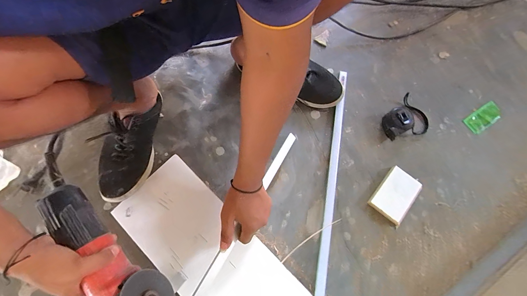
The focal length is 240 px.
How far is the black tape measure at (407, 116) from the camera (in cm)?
54.7
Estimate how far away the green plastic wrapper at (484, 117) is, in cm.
55.4
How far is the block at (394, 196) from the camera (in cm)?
50.5
